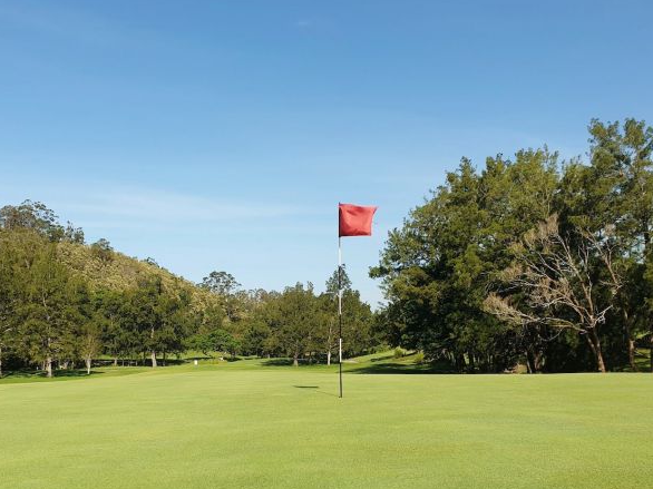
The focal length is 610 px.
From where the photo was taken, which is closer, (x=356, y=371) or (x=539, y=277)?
(x=539, y=277)

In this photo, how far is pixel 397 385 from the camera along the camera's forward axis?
26.0 meters

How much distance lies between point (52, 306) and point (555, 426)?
224 ft

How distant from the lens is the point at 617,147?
45.0 metres

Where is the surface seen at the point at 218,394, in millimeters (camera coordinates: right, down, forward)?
(-4091, 5724, 22743)

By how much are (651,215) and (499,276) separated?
11245 millimetres

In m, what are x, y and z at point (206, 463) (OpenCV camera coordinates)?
(-1.86, 3.42, 9.27)

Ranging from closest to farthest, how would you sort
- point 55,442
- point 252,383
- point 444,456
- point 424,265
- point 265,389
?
point 444,456
point 55,442
point 265,389
point 252,383
point 424,265

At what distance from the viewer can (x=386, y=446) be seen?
10.4 metres

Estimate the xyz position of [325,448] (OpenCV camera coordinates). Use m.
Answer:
(-0.01, 3.49, 10.32)

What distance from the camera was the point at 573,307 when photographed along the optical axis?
153 ft

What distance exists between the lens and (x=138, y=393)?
82.3 feet

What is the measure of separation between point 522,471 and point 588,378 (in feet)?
69.4

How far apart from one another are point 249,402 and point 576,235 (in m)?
35.9

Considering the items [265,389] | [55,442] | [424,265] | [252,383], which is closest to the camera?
[55,442]

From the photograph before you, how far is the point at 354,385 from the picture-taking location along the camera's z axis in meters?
26.6

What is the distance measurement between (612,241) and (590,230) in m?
1.72

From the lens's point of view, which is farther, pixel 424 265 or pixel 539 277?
pixel 424 265

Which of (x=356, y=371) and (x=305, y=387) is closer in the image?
(x=305, y=387)

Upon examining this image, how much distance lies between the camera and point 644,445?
10.1 meters

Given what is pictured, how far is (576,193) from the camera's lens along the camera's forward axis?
1839 inches

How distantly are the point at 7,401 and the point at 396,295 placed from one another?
36.5 metres

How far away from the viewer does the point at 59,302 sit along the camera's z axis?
2753 inches
